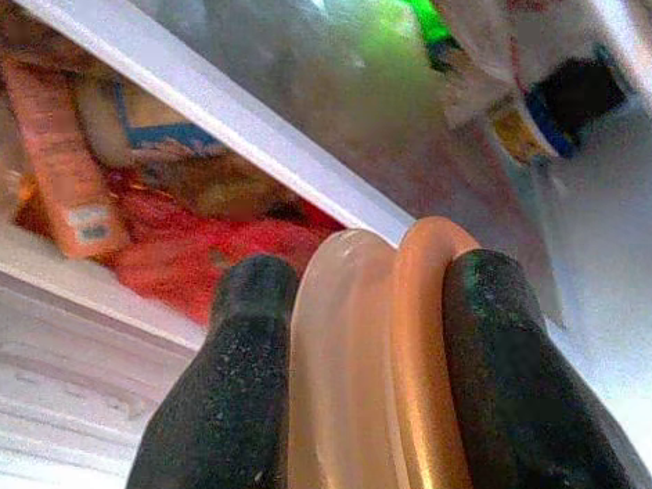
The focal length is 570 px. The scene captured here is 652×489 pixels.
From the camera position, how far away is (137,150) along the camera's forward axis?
0.416 metres

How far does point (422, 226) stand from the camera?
0.338ft

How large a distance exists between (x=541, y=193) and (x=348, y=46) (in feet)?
0.845

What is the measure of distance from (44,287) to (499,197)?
0.399 meters

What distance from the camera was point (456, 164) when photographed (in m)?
0.505

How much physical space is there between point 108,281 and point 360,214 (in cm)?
22.1

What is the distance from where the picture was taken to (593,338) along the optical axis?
1.639 feet

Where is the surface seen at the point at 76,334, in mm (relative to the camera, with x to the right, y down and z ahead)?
(-218, 79, 488)

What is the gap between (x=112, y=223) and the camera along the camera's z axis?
40.9cm

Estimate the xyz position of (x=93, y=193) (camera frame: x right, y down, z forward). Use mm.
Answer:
(-164, -36, 396)

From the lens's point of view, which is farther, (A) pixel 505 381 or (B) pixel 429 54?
(B) pixel 429 54

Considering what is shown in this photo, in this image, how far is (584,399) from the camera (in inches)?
2.44

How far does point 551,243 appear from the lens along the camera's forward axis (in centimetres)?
54.8

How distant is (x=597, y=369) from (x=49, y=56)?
48.8cm

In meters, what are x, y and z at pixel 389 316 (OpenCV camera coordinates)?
(0.009, 0.011, 0.083)

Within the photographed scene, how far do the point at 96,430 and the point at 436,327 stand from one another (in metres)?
0.677

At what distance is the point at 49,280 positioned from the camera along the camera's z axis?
0.409 metres

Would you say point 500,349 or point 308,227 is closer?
point 500,349

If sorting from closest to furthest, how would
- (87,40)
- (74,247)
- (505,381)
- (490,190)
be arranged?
(505,381)
(87,40)
(74,247)
(490,190)

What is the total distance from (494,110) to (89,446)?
57.8 centimetres

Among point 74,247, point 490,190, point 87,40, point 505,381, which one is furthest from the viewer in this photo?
point 490,190

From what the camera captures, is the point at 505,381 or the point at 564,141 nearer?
the point at 505,381

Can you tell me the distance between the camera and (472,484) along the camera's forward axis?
6.3cm
